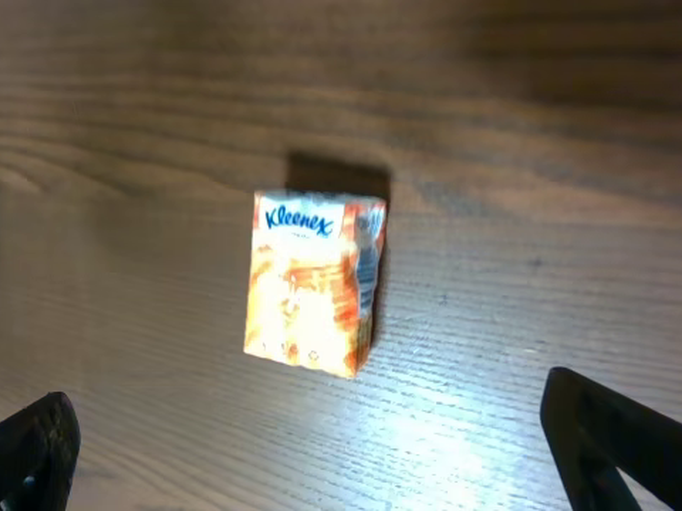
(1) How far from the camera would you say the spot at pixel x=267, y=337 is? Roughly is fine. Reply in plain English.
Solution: In this image, the depth of the spot at pixel x=267, y=337 is roughly 20 cm.
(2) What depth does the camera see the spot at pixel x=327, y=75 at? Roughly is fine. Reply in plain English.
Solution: The depth of the spot at pixel x=327, y=75 is 21 cm.
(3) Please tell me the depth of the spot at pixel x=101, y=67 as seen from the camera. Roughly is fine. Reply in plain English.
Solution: From the lens, the spot at pixel x=101, y=67 is about 25 cm away.
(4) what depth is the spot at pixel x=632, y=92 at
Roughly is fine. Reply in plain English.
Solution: The photo places the spot at pixel x=632, y=92 at a depth of 17 cm.
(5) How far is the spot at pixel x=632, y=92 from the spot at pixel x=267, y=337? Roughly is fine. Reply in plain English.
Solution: From the spot at pixel x=632, y=92 to the spot at pixel x=267, y=337 it is 16 cm.
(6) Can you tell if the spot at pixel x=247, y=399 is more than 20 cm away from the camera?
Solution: Yes.
